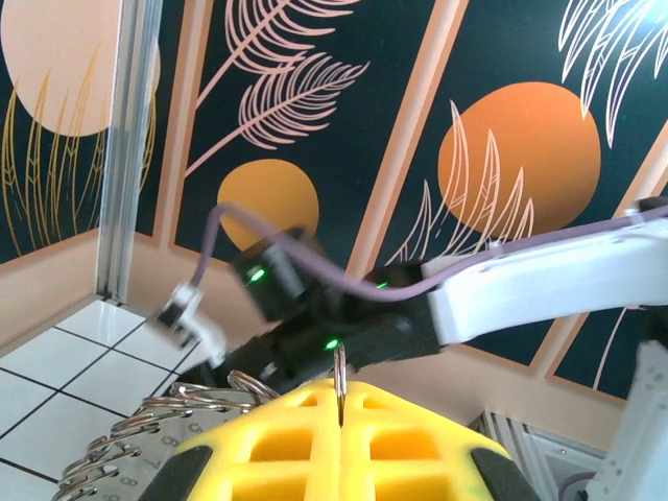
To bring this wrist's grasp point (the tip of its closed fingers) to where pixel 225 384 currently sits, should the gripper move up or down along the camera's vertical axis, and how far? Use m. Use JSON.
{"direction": "down", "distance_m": 0.073}

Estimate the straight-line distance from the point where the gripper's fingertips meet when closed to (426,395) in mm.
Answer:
715

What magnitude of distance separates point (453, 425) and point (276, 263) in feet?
0.837

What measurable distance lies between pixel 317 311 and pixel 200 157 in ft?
1.500

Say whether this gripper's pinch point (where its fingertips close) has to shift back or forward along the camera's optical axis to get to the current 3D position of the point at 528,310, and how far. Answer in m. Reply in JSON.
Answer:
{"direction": "forward", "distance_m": 0.208}

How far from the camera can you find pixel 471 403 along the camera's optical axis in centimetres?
74.2

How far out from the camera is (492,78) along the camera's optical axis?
572 millimetres

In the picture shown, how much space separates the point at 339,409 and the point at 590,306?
290 millimetres

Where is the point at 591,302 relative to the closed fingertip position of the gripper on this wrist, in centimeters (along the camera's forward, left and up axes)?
(20.3, -18.7, -0.2)

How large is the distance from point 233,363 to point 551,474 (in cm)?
58.2

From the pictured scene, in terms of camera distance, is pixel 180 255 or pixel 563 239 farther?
pixel 180 255

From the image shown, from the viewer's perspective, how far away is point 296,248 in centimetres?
31.8

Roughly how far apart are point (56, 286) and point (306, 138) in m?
0.462

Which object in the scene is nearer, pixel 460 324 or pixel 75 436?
pixel 460 324

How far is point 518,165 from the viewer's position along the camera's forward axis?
23.79 inches

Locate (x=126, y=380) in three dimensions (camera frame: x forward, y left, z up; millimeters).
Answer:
(567, 284, -177)

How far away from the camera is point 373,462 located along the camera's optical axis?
0.200ft

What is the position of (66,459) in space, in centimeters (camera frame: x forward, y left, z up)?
(44.4, 28.9, -22.5)

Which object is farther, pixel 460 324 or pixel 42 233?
pixel 42 233

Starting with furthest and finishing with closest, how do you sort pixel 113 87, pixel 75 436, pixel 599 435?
pixel 599 435, pixel 113 87, pixel 75 436

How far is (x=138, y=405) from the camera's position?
1.751 ft

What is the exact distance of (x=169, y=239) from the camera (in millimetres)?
740

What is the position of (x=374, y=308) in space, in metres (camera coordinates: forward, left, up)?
(0.316, -0.032, -0.042)

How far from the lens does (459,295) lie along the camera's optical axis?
0.298m

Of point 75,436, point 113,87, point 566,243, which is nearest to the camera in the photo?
point 566,243

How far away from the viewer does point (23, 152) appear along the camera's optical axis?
0.512m

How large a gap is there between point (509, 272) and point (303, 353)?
0.170 metres
